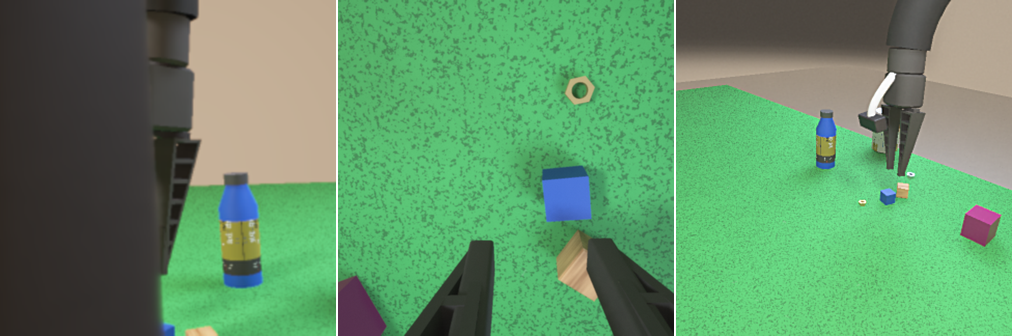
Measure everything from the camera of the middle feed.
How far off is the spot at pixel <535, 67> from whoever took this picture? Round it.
In camera coordinates, the spot at pixel <535, 67> has a depth of 15 cm.

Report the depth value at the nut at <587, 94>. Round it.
Seen from the camera, the nut at <587, 94> lies at a depth of 15 cm.

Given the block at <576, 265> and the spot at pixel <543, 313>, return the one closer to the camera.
For the block at <576, 265> versus the spot at pixel <543, 313>, closer to the camera is the block at <576, 265>.

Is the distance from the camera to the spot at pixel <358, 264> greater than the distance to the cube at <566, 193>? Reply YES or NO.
YES

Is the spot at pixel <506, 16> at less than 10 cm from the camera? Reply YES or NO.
NO

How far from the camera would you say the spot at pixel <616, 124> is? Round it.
The spot at pixel <616, 124> sits 16 cm from the camera.

